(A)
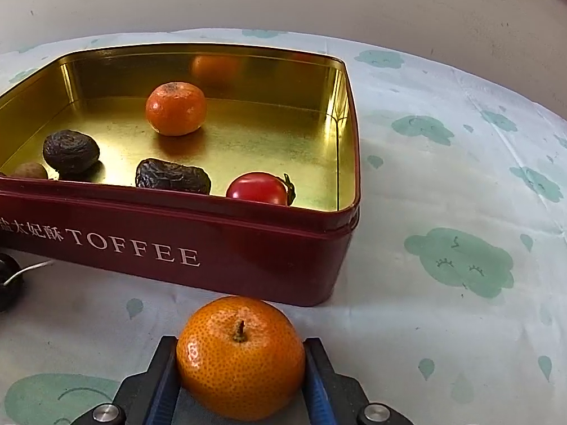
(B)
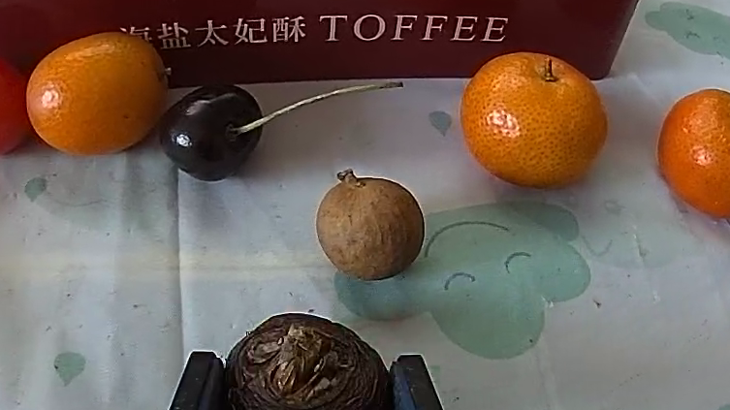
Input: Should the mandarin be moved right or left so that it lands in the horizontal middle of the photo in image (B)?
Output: left
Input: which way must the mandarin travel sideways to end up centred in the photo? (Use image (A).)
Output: right
